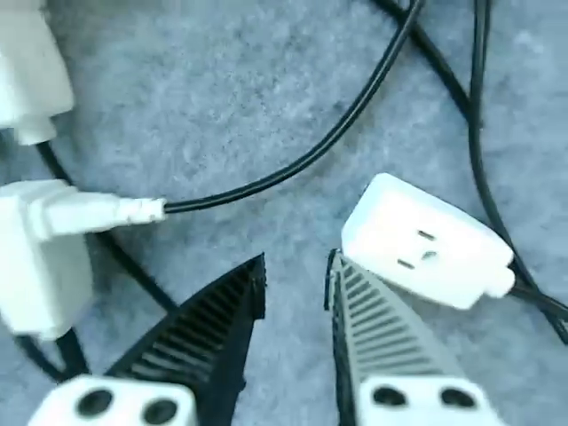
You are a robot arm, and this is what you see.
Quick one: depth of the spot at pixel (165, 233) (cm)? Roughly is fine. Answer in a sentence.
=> The spot at pixel (165, 233) sits about 16cm away.
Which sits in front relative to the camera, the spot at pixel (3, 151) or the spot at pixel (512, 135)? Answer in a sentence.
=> The spot at pixel (512, 135) is nearer the lens.
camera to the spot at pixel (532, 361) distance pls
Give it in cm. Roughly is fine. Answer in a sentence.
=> The camera is 16cm from the spot at pixel (532, 361).
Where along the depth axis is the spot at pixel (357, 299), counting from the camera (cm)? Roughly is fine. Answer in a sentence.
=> It's about 11cm away.
